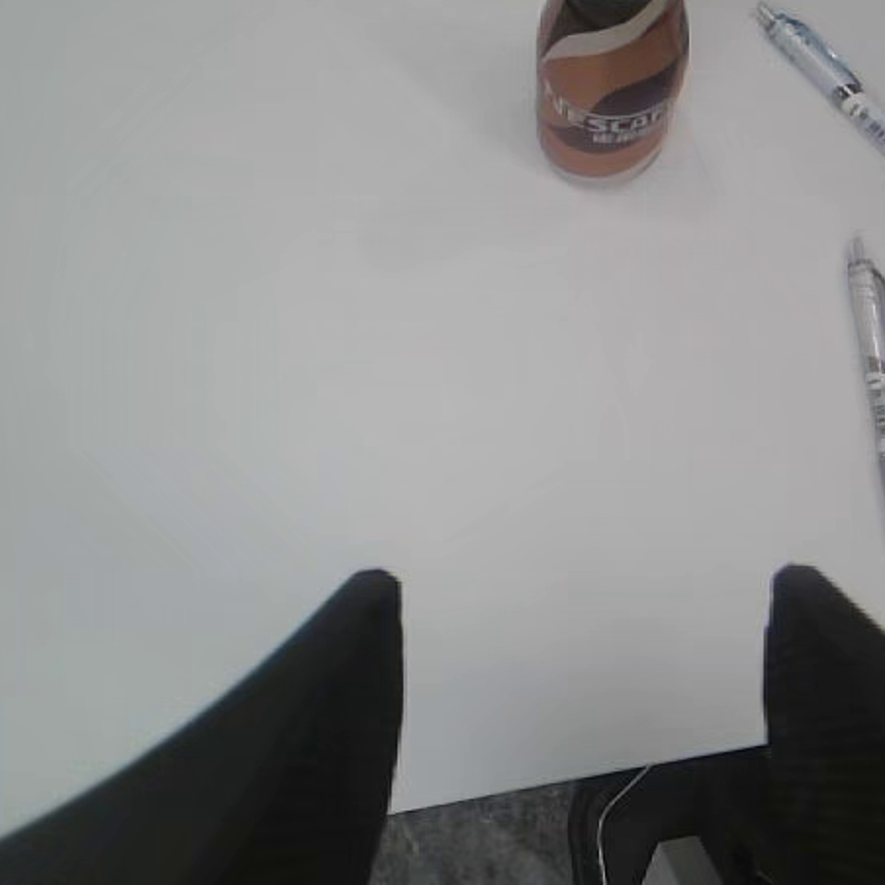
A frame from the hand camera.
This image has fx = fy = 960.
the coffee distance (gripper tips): 25.8 centimeters.
